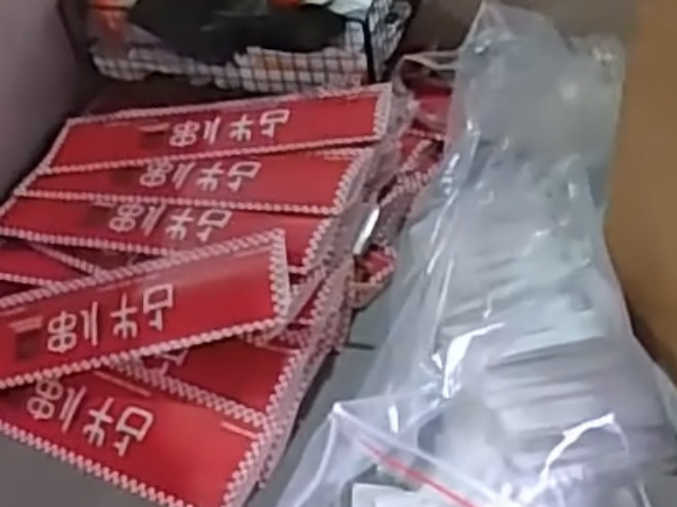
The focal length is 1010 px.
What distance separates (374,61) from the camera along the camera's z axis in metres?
0.80

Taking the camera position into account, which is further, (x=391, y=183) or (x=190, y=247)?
(x=391, y=183)

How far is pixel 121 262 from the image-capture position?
704 millimetres

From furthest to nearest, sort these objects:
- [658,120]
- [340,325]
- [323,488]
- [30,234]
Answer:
[30,234] → [340,325] → [323,488] → [658,120]

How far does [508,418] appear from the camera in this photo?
570 millimetres

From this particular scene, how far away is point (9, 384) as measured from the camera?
0.67 m

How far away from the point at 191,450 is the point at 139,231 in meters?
0.18

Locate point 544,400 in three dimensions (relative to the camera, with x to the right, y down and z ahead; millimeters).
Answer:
(115, 82, 570)

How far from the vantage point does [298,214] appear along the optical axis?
2.229 feet

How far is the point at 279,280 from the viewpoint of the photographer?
0.64 m

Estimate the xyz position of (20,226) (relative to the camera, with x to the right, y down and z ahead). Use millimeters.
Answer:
(-240, -21, 758)

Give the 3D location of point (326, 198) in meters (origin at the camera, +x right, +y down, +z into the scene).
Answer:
(-0.008, -0.037, 0.687)

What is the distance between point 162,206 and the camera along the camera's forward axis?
2.376 ft

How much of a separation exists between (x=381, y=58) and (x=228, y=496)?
0.40 metres

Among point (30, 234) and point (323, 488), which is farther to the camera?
point (30, 234)

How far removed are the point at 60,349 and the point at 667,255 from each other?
0.39 meters

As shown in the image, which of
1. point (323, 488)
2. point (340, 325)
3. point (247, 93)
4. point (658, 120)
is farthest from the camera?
point (247, 93)

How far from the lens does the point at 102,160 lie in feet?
2.56

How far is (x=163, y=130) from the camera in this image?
787 mm

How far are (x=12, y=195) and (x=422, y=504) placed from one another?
1.353ft

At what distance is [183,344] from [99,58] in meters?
0.33

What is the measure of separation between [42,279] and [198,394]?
0.545 feet

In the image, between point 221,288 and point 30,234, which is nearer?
point 221,288
